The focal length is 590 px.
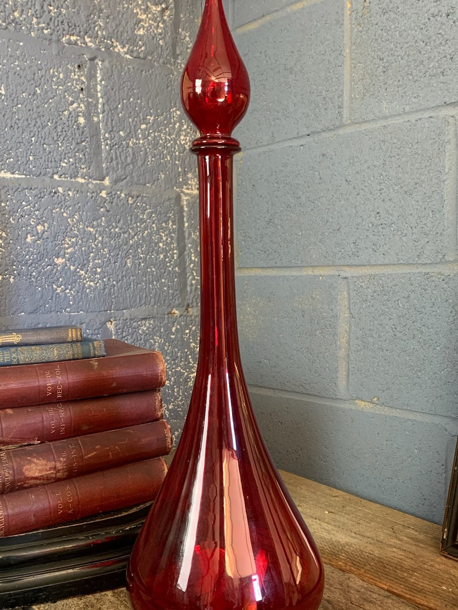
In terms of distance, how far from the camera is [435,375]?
0.78m

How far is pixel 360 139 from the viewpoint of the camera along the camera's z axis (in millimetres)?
847

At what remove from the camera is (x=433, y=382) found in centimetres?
78

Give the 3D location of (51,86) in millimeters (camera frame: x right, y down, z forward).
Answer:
(-261, -321, 881)

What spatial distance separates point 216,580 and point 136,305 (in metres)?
0.64

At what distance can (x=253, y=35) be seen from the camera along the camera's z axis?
0.99 meters

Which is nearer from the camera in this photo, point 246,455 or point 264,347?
point 246,455

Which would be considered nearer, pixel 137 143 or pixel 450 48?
pixel 450 48

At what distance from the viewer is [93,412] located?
617mm

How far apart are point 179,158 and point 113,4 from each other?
254 millimetres

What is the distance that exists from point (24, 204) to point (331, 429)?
0.57m

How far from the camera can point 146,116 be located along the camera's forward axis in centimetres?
99

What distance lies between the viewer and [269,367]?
1.00 metres

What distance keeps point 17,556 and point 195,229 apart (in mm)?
657

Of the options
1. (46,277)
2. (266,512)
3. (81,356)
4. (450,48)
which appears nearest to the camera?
(266,512)

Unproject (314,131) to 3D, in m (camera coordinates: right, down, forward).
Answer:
(0.13, -0.26, 0.91)

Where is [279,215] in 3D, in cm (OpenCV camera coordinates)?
(8, -14, 97)

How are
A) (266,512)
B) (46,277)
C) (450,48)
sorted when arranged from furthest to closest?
1. (46,277)
2. (450,48)
3. (266,512)

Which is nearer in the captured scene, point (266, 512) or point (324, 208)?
point (266, 512)

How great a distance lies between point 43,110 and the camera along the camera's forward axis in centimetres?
87

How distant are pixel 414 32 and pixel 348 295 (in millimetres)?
353

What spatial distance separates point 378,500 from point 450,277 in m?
0.34

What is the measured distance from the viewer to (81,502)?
1.96ft
